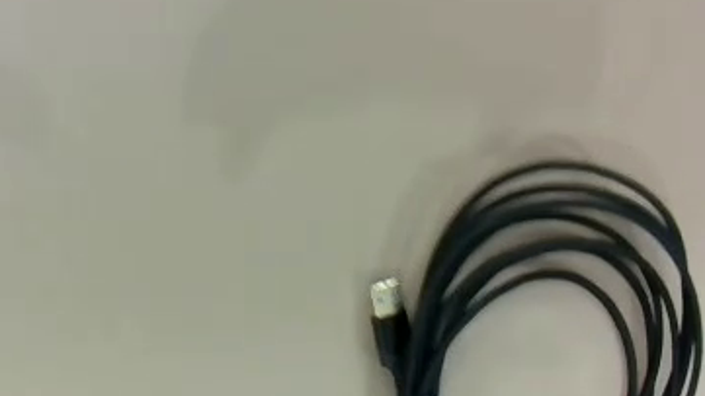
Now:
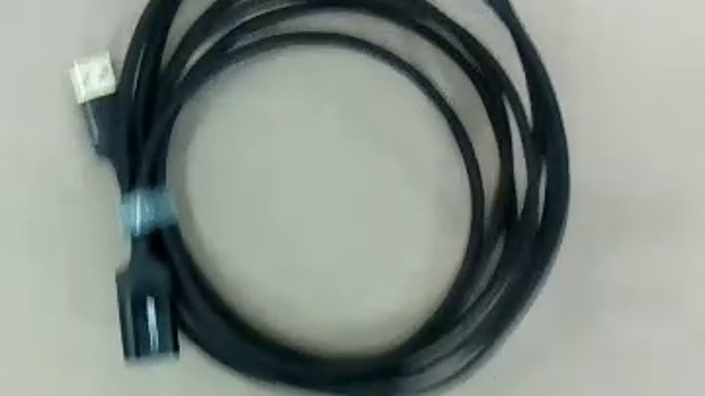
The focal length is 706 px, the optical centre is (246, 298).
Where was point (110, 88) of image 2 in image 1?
moved
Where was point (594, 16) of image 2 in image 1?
out of view
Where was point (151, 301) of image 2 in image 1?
moved
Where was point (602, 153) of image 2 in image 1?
out of view
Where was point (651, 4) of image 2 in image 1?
out of view
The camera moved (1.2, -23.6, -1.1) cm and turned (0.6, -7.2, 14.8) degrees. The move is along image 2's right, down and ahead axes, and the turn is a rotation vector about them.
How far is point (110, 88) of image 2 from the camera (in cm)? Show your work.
Match in image 1: it moved, so can't triangulate
Depth by eye ≈ 21.9 cm
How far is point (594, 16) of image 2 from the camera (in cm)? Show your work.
Match in image 1: out of view, so can't triangulate
Depth by eye ≈ 22.4 cm
